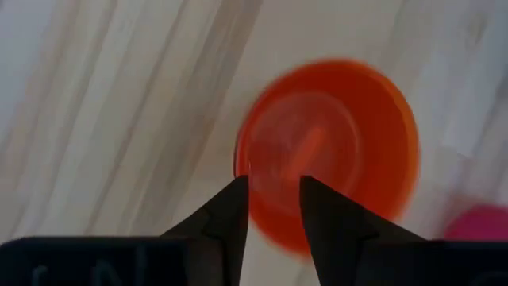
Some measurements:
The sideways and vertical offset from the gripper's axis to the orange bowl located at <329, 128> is 4cm to the right and 0cm up.
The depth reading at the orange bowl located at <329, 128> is 19cm.
